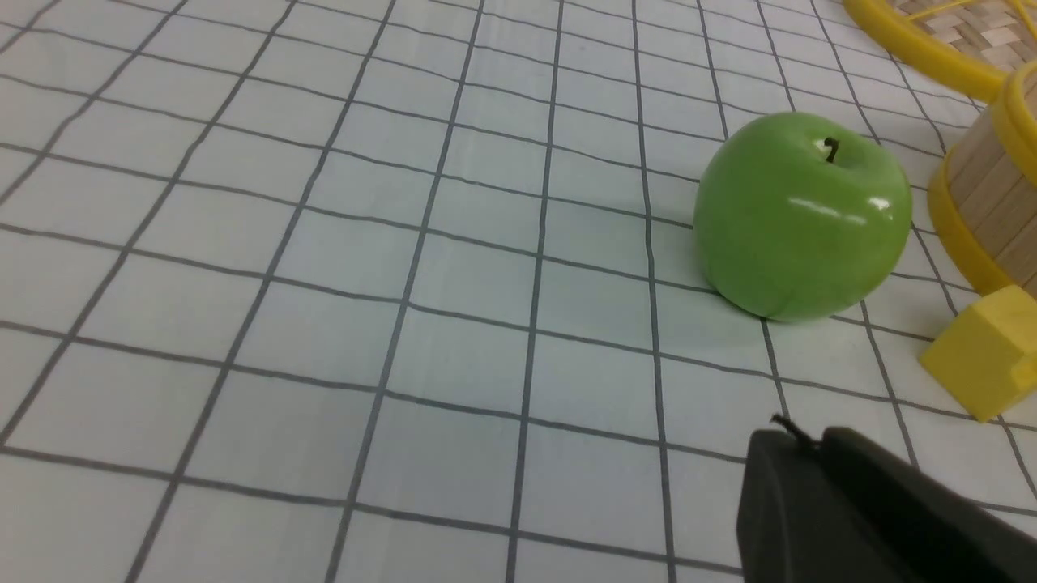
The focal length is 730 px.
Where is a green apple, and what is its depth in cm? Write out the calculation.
Location: (804, 191)
Edge pixels: (704, 173), (893, 267)
Apparent size = √((893 - 704)² + (267 - 173)²) = 211 px
Actual size ≈ 7.8 cm
Distance = focal length · actual size / apparent size = 730 · 7.8 / 211 = 27.0 cm
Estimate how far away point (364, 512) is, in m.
0.213
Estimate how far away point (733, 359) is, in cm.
28.5
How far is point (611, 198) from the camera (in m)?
0.336
